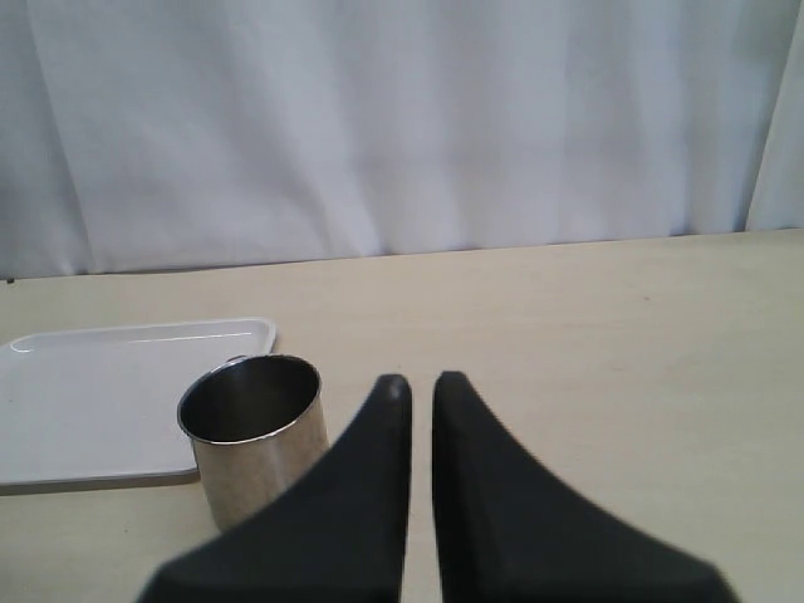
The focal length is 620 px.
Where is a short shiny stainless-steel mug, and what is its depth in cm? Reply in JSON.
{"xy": [253, 415], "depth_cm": 40.9}
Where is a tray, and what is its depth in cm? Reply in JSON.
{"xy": [88, 396], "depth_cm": 51.7}
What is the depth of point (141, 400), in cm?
50.4
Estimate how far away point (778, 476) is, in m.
0.374
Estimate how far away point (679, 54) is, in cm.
61.4
